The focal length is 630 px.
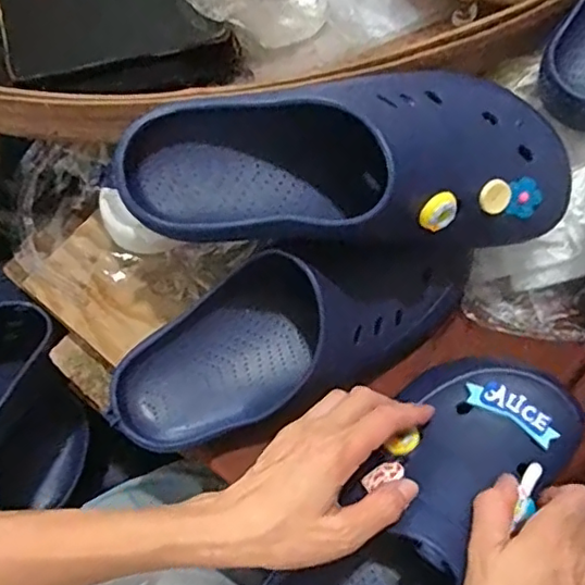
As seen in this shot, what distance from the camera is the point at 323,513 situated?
13.27 inches

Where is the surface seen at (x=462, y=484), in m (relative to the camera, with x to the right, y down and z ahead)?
(0.107, 0.120, 0.387)

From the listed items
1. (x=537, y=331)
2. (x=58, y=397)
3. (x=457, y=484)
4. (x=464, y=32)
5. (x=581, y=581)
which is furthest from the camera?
(x=58, y=397)

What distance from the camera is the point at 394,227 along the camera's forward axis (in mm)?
427

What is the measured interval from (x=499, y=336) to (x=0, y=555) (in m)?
0.366

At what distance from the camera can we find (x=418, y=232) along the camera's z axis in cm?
43.2

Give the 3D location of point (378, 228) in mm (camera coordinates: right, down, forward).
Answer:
(59, -43, 425)

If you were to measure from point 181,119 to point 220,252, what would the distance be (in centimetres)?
12.1

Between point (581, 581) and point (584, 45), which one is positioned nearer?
point (581, 581)

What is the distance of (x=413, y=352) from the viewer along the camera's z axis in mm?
488

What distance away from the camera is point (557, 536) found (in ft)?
1.099

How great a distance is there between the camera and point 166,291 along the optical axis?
508 mm

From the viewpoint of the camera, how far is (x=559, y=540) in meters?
0.334

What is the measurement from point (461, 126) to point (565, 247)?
0.153 meters

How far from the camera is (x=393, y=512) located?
0.352 m

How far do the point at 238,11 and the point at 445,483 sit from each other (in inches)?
14.31

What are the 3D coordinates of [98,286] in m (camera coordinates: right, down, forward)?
(-0.154, -0.005, 0.505)

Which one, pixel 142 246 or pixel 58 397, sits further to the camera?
pixel 58 397

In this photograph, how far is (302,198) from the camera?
1.379 feet

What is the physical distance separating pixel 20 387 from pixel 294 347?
0.788 ft

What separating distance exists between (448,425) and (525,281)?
14.8 cm

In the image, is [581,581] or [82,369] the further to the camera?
[82,369]

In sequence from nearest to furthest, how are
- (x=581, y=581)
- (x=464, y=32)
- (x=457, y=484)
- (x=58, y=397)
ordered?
1. (x=581, y=581)
2. (x=457, y=484)
3. (x=464, y=32)
4. (x=58, y=397)
